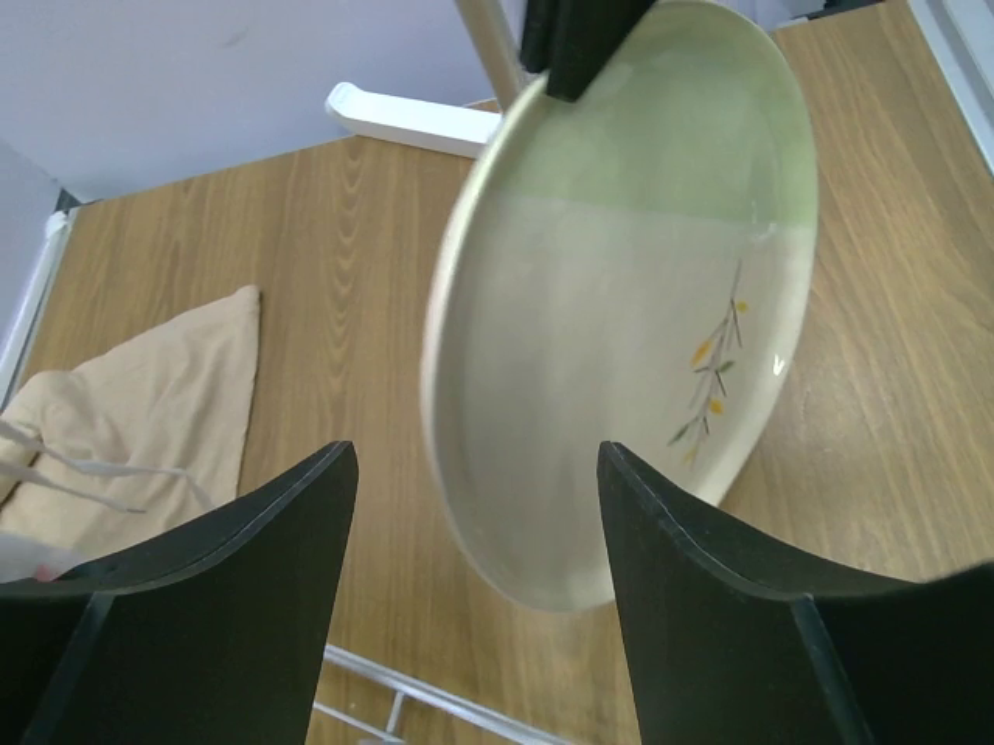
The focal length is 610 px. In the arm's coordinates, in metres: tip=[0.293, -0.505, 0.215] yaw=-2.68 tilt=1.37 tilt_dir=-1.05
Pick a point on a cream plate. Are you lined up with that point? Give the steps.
Cream plate: at (618, 294)
Where the gripper would land if it went straight down: (513, 497)
Error right in the picture ≈ 0.036 m
Error up in the picture ≈ 0.061 m
Picture right, in the arm's axes = (cos(yaw), sin(yaw)) = (cos(-2.68), sin(-2.68)) = (-0.895, -0.445)
Picture up, in the arm's axes = (-sin(yaw), cos(yaw)) = (0.445, -0.895)
Move = error right × picture right + error up × picture up = 0.036 × (-0.895, -0.445) + 0.061 × (0.445, -0.895) = (-0.005, -0.071) m
Target = tip + move = (0.293, -0.505) + (-0.005, -0.071) = (0.288, -0.576) m
Length of the move = √((-0.005)² + (-0.071)²) = 0.071 m
Lined up (within 0.02 m)? 0.071 ≥ 0.02, so no
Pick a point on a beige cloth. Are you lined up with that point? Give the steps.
Beige cloth: at (163, 402)
Where the gripper would land if it went straight down: (513, 497)
Error right in the picture ≈ -0.291 m
Error up in the picture ≈ 0.131 m
Picture right, in the arm's axes = (cos(yaw), sin(yaw)) = (cos(-2.68), sin(-2.68)) = (-0.895, -0.445)
Picture up, in the arm's axes = (-sin(yaw), cos(yaw)) = (0.445, -0.895)
Move = error right × picture right + error up × picture up = -0.291 × (-0.895, -0.445) + 0.131 × (0.445, -0.895) = (0.319, 0.012) m
Target = tip + move = (0.293, -0.505) + (0.319, 0.012) = (0.612, -0.493) m
Length of the move = √(0.319² + 0.012²) = 0.319 m
Lined up (within 0.02 m)? 0.319 ≥ 0.02, so no
